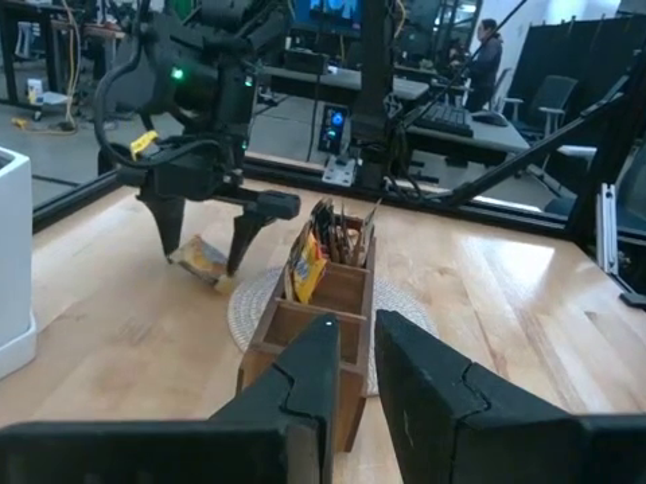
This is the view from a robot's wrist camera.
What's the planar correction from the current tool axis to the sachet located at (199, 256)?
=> left by 12.6 centimetres, down by 10.4 centimetres
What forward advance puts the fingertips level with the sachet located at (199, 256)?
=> approximately 31.4 centimetres
